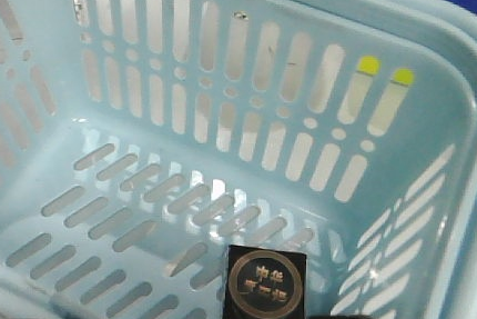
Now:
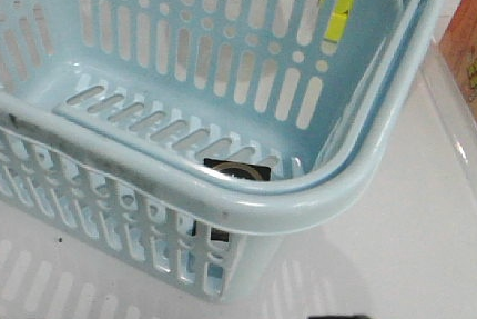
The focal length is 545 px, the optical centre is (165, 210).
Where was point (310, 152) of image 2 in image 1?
[351, 228]
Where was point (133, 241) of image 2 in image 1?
out of view
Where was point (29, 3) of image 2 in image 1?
[24, 68]
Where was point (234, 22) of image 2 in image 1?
[263, 94]
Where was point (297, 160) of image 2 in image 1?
[336, 234]
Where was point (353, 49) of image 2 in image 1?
[407, 135]
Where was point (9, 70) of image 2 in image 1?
[7, 144]
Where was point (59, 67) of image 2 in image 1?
[63, 124]
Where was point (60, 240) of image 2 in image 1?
out of view
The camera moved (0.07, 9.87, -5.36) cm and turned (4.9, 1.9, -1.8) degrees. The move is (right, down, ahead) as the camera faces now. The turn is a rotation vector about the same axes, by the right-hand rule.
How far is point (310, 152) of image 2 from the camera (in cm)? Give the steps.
Match in image 1: (351, 228)
Lens distortion: small
Without the rotation = (351, 228) rotated by (-4.9, -1.9, 1.8) degrees = (331, 280)
Shift in y = 280 - 152 = 128 px
Pixels from centre = 280 - 210 = 70 px
Depth = (focal length * move down - pixels from centre * move ahead) / shift = (545 * 9.87 - 70 * (-5.36)) / 128 = (5379.15 - (-375.2)) / 128 = 5754.35 / 128 = 45.0 cm
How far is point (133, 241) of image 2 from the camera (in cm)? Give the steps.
Match in image 1: out of view, so can't triangulate
Depth by eye: about 38.6 cm
